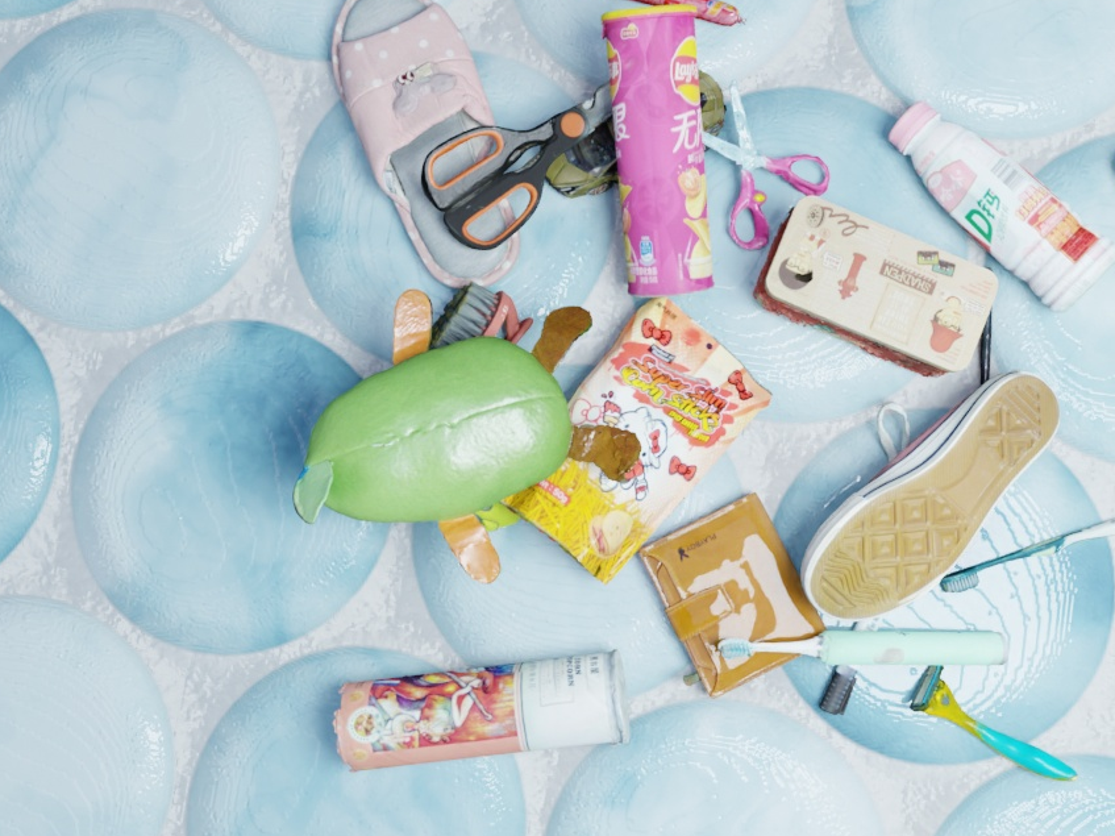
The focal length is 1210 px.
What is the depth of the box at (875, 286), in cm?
94.2
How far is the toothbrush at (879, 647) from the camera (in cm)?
91.5
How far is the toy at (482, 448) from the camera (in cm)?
88.4
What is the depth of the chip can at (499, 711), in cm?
92.2
